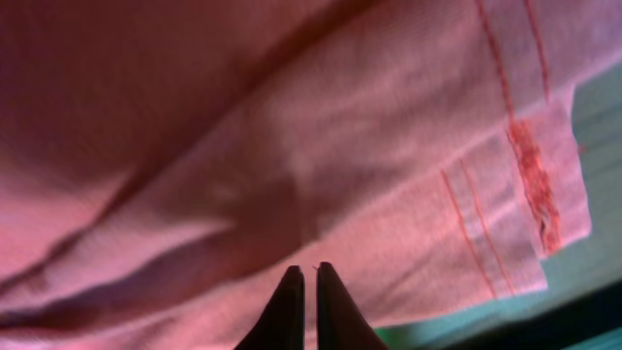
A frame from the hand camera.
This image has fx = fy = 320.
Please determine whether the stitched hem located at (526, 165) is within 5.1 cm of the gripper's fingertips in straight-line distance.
No.
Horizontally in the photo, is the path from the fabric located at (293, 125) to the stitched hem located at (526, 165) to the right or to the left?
Right.
